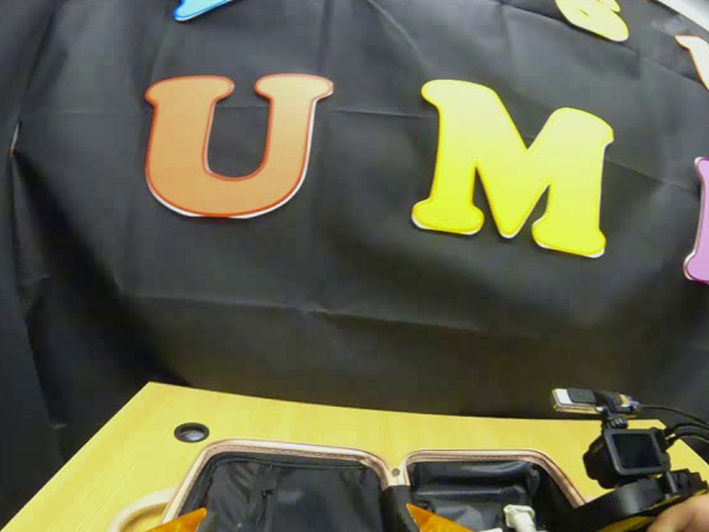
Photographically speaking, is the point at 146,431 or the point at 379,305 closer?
the point at 146,431

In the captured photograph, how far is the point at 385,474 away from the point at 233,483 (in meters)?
0.174

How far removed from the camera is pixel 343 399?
2.186ft

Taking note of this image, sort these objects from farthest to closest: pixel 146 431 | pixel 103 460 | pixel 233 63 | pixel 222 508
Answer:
pixel 233 63, pixel 146 431, pixel 103 460, pixel 222 508

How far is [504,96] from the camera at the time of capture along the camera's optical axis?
0.610 m

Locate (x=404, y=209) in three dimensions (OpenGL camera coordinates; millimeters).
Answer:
(78, 102, -629)

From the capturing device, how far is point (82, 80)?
552 millimetres

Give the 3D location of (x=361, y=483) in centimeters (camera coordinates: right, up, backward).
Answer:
(1.3, -27.6, -39.8)

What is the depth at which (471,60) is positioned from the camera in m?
0.606

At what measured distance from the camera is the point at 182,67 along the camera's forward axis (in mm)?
601

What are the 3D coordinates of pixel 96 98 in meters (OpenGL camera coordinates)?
(-0.438, 0.377, -0.569)

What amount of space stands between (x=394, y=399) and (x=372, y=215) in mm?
356

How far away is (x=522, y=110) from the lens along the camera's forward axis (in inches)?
24.09

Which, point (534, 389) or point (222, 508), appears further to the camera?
point (534, 389)

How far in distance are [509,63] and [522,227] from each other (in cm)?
34.3

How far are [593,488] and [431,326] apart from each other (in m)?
0.409

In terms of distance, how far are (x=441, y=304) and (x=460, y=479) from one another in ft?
1.015

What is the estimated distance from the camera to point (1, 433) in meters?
0.478

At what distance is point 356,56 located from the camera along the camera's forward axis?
1.996 ft

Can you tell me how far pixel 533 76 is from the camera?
60.7 centimetres

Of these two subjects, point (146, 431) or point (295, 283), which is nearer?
point (146, 431)

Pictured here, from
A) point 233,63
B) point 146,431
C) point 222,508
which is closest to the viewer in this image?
point 222,508

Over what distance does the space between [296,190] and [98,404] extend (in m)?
0.603
